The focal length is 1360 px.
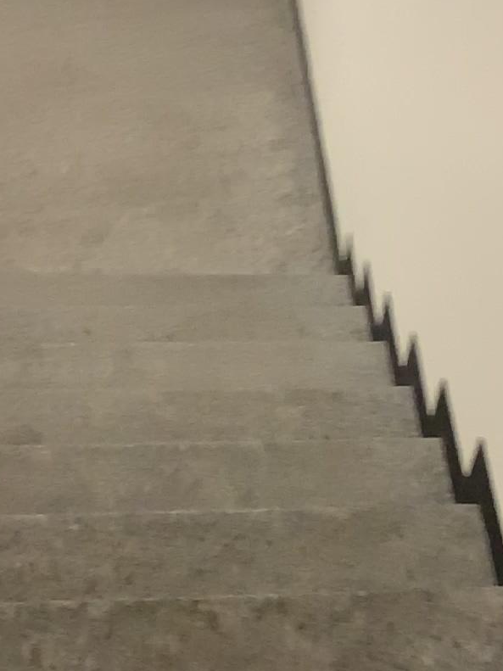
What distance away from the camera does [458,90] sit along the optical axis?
2.95 m

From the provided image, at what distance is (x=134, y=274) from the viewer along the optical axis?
4.26m

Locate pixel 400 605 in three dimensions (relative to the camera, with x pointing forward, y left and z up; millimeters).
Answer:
(2528, -279, -502)

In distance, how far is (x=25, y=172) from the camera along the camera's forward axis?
4.90 meters

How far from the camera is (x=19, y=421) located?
322 cm

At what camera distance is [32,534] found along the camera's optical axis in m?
2.72

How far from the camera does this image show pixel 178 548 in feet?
8.83

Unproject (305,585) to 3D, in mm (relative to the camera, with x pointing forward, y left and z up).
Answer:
(2584, -103, -476)

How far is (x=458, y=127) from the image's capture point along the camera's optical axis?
116 inches

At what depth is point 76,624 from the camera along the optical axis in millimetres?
2430

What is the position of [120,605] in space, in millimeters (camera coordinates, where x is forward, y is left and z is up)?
(2493, 237, -492)

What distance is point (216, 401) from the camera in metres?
3.34
